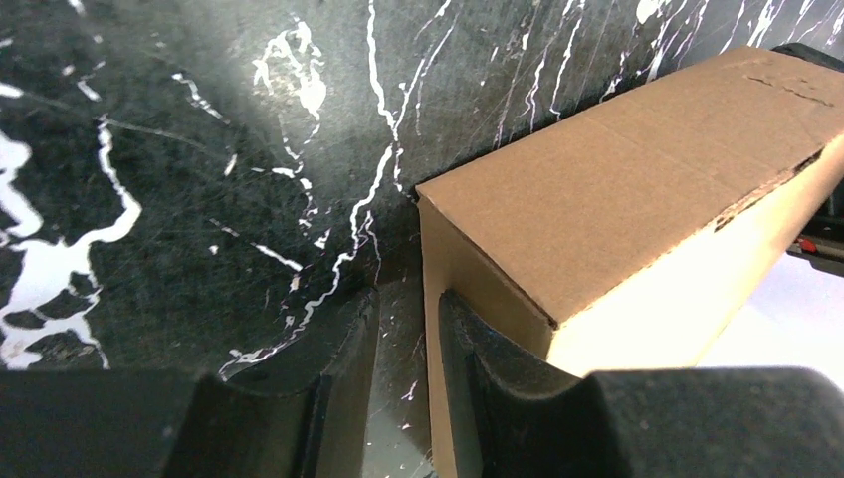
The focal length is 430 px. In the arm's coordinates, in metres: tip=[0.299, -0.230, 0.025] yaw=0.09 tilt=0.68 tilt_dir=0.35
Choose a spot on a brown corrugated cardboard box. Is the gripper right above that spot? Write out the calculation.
Brown corrugated cardboard box: pixel (607, 233)
Going straight down, the gripper lands at: (393, 281)
Gap right in the picture ≈ 0.034 m
Gap up in the picture ≈ 0.039 m
Picture right, in the arm's axes = (cos(yaw), sin(yaw)) = (cos(0.09), sin(0.09)) = (0.996, 0.090)
Picture up, in the arm's axes = (-sin(yaw), cos(yaw)) = (-0.090, 0.996)
Move = gap right × picture right + gap up × picture up = 0.034 × (0.996, 0.090) + 0.039 × (-0.090, 0.996) = (0.030, 0.042) m
Goal = tip + move = (0.299, -0.230) + (0.030, 0.042) = (0.329, -0.188) m
Distance to move = √(0.030² + 0.042²) = 0.052 m
Lined up (within 0.02 m)? 0.052 ≥ 0.02, so no
